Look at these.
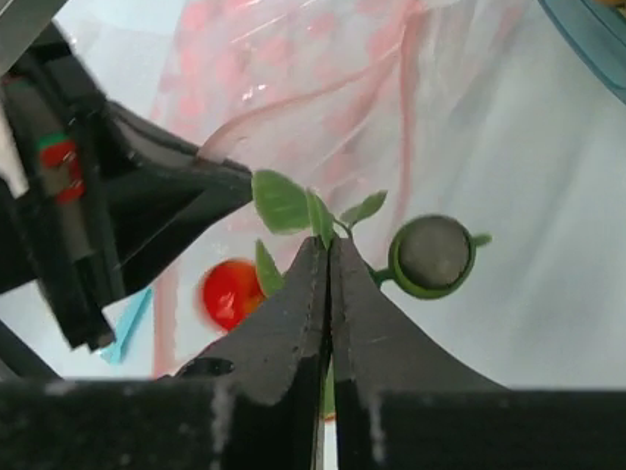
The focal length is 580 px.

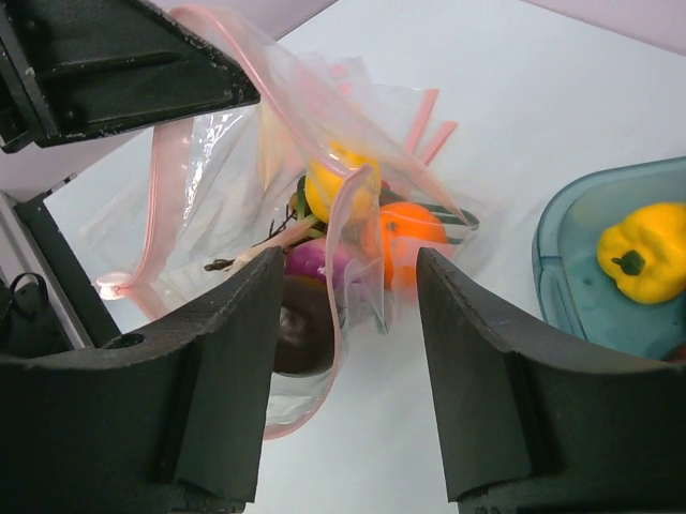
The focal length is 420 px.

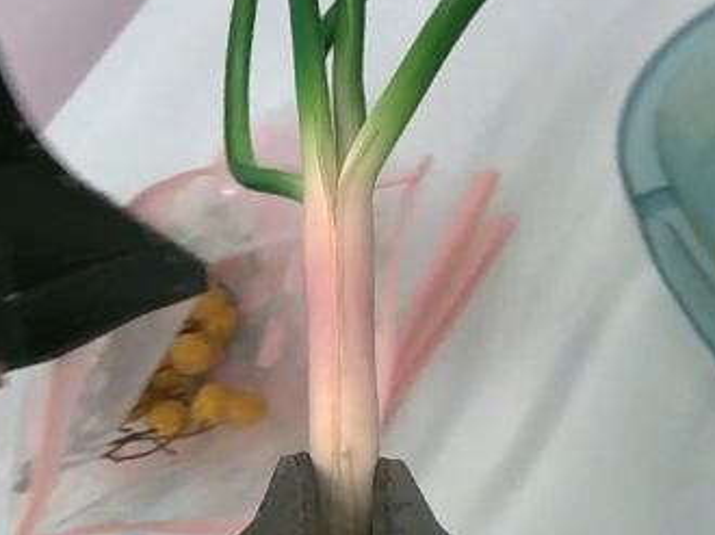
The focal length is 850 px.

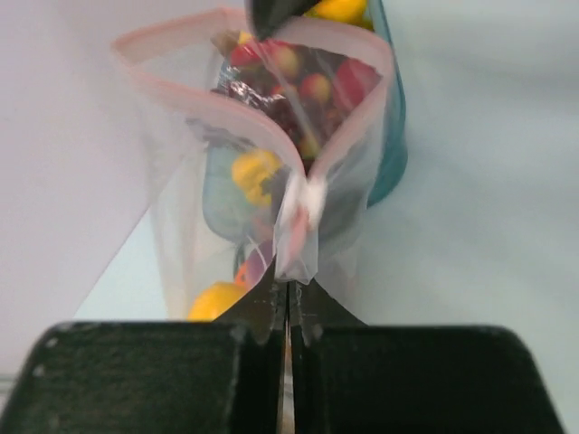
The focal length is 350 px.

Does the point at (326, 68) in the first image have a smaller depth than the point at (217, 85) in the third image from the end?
No
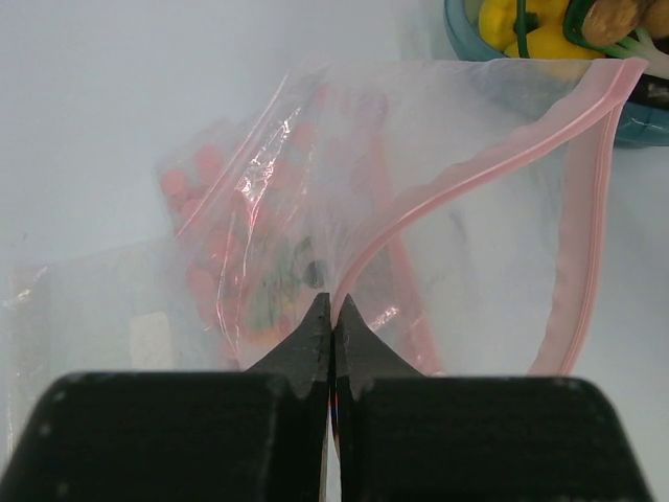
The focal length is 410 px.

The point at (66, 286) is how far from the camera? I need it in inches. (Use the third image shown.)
10.9 inches
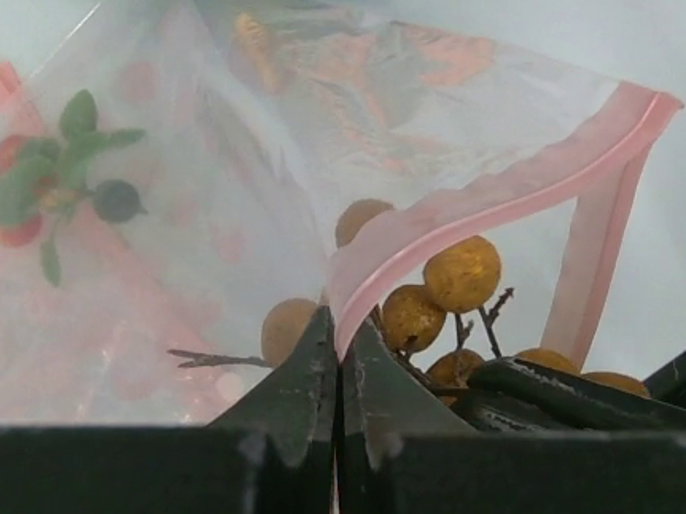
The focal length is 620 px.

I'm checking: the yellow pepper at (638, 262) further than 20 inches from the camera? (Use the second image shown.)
No
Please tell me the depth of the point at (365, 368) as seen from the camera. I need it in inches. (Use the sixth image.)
4.0 inches
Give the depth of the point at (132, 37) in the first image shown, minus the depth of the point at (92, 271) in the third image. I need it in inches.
12.4 inches
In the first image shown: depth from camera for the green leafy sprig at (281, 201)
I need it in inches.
6.7 inches
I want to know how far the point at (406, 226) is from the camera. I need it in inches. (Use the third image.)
19.4 inches
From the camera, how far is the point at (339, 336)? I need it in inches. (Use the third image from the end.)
1.4 inches
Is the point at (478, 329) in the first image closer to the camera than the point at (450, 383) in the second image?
No
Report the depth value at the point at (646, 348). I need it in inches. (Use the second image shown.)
13.1 inches
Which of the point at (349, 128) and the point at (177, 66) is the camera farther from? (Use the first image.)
The point at (177, 66)
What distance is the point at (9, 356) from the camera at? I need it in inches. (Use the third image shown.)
10.2 inches
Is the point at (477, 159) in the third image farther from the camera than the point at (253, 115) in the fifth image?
Yes
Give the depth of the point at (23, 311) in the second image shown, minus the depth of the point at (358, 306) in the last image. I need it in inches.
9.6 inches
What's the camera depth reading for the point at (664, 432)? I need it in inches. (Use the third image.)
14.5 inches
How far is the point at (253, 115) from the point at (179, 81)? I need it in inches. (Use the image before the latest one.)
3.7 inches
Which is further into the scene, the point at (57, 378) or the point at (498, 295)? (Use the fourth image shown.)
The point at (498, 295)
